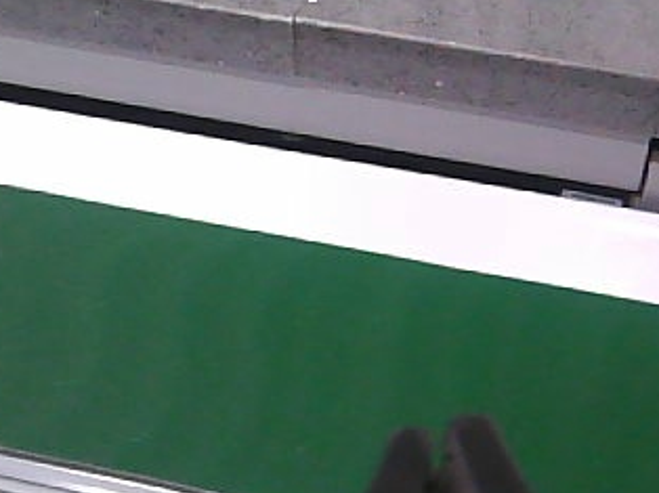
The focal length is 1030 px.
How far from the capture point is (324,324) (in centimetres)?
44.3

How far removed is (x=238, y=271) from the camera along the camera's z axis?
0.47 meters

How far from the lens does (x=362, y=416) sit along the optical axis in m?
0.40

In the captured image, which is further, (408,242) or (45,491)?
(408,242)

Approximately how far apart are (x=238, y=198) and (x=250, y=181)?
1.9 cm

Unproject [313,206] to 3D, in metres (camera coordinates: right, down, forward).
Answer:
(-0.009, -0.024, 0.628)

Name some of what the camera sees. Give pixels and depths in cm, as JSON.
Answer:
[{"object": "dark green conveyor belt", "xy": [294, 351], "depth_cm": 43.1}]

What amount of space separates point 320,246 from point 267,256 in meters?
0.03

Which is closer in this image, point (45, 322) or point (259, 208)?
point (45, 322)

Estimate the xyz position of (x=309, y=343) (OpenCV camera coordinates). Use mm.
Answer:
(-8, 40, 435)

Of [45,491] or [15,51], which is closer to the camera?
[45,491]

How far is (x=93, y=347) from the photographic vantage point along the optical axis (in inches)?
17.06

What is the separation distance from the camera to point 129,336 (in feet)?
1.44

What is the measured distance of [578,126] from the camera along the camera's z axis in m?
0.61

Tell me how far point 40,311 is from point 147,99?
10.48 inches

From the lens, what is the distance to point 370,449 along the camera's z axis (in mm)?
390

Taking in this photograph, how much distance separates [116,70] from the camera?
0.68 m

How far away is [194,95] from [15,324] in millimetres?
266
